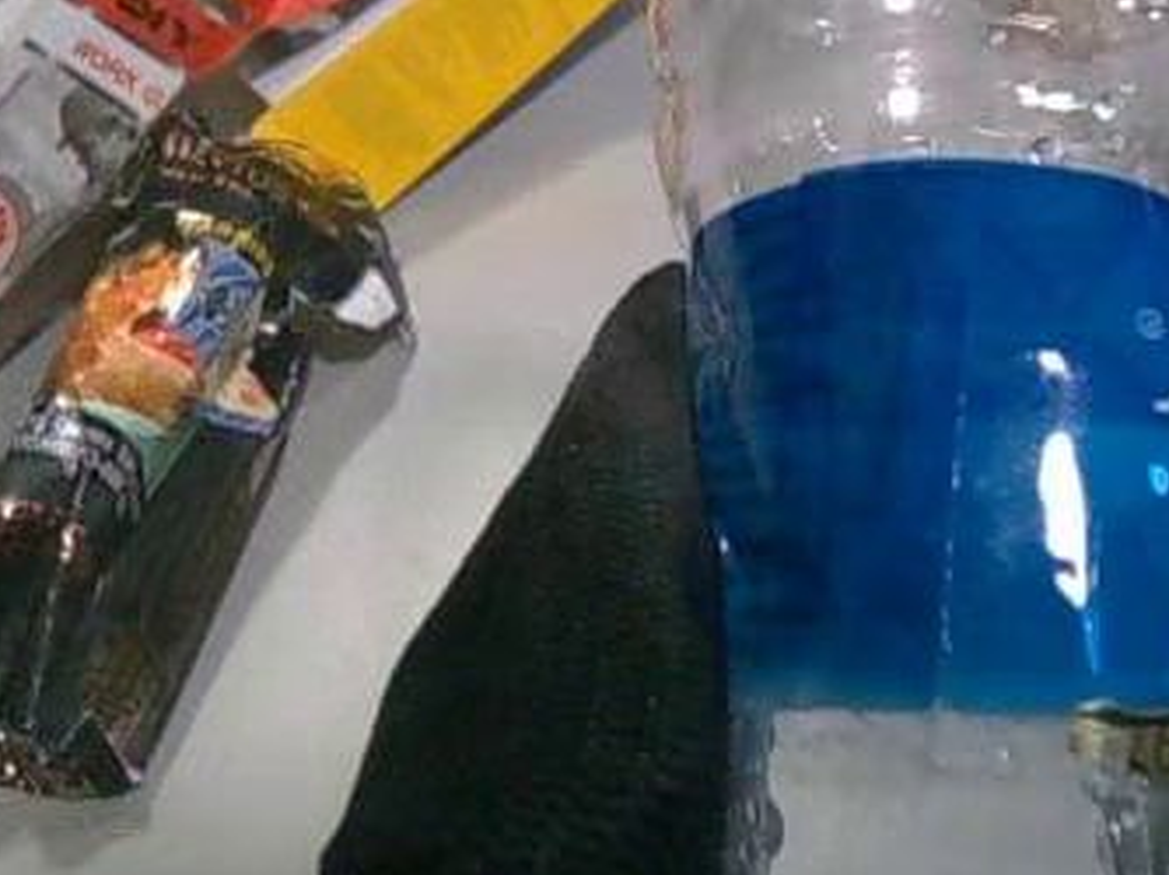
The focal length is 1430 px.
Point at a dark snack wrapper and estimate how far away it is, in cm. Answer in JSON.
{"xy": [36, 659], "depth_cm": 19.4}
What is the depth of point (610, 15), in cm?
36.0
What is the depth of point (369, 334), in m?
0.261
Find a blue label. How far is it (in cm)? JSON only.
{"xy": [960, 362], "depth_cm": 6.2}
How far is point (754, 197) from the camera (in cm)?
6.9
